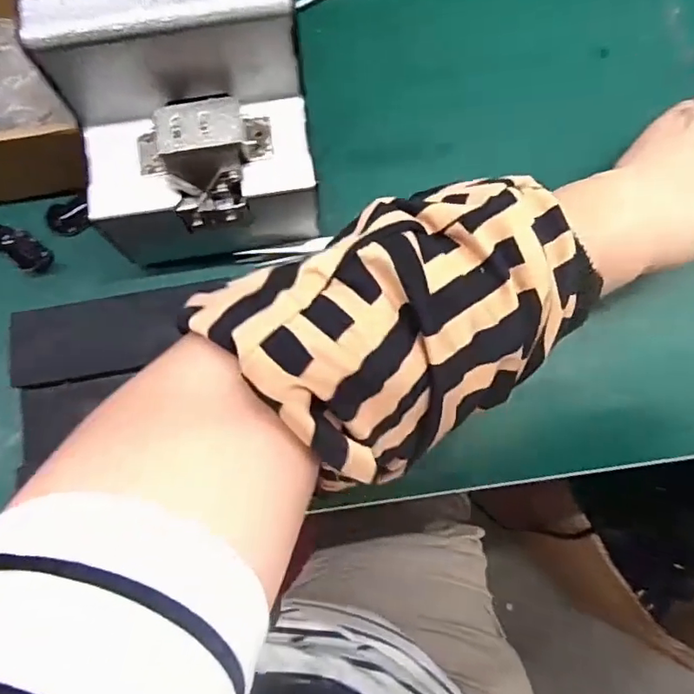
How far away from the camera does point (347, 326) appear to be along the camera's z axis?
170mm

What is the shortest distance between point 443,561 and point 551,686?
0.657 meters

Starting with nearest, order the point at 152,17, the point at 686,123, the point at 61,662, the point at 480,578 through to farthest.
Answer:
the point at 61,662 → the point at 152,17 → the point at 686,123 → the point at 480,578

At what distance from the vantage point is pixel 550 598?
103.1 centimetres

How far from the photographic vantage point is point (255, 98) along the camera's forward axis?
1.013ft

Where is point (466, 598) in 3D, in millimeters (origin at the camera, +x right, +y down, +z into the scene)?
(117, 246, 563)

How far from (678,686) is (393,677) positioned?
36.69 inches

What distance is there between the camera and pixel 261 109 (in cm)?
29.6

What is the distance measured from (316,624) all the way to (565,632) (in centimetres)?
78.8

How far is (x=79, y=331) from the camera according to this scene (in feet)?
1.164

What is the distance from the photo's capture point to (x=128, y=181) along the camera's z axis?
1.023 ft

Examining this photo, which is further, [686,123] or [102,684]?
[686,123]

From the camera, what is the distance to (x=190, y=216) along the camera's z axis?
30.9cm

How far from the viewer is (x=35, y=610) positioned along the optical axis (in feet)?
0.468

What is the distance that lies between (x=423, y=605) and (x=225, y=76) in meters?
0.495

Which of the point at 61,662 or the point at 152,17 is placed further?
the point at 152,17

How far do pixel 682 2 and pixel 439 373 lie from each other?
41.1cm

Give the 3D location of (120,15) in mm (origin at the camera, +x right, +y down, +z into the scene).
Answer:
(-103, -150, 235)

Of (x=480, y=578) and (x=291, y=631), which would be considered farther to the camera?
(x=480, y=578)

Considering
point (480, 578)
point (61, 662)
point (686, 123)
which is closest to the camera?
point (61, 662)

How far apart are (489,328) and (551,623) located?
101.2cm

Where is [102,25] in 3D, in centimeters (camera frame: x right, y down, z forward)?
(-11.1, -14.6, 23.6)

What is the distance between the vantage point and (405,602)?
546 millimetres
